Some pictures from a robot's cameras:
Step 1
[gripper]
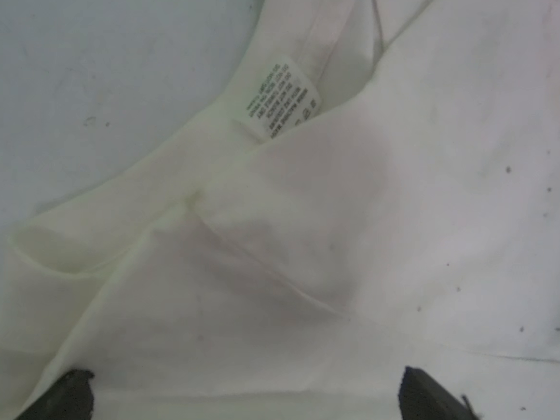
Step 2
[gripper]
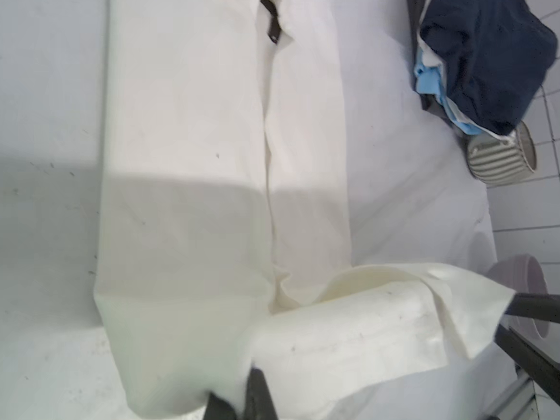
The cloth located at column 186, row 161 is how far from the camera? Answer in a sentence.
The cloth located at column 186, row 161 sits 21.0 cm from the camera.
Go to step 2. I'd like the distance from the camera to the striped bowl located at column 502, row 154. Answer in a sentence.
The striped bowl located at column 502, row 154 is at a depth of 53.7 cm.
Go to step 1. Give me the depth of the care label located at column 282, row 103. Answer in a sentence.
The estimated depth of the care label located at column 282, row 103 from the camera is 10.8 cm.
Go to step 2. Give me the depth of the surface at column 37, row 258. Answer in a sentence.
The camera sees the surface at column 37, row 258 at a depth of 15.0 cm.
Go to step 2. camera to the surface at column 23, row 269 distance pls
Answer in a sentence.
The surface at column 23, row 269 has a depth from the camera of 14.5 cm.
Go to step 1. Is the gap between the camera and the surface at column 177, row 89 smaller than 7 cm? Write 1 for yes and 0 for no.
0
